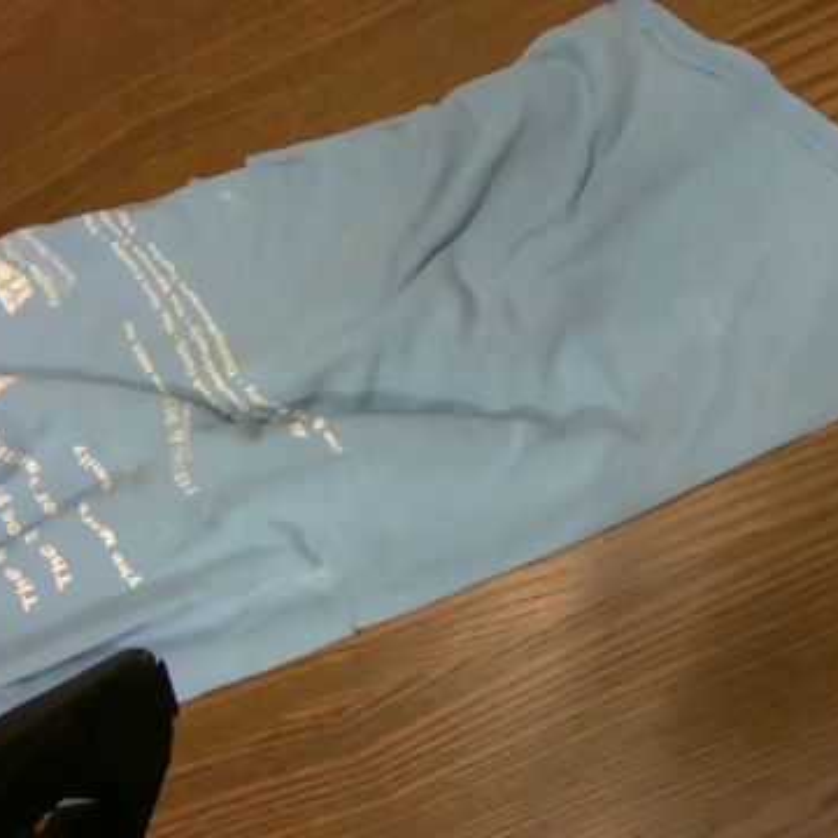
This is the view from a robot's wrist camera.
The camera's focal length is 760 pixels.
What's the remaining forward stroke to the cloth seen at (199, 420)? Tell me briefly.
=> Looks like 9.4 in.
what's the side-to-side gap from the fingers to the cloth seen at (199, 420)
Tell me briefly.
=> 5.8 in to the left, roughly.
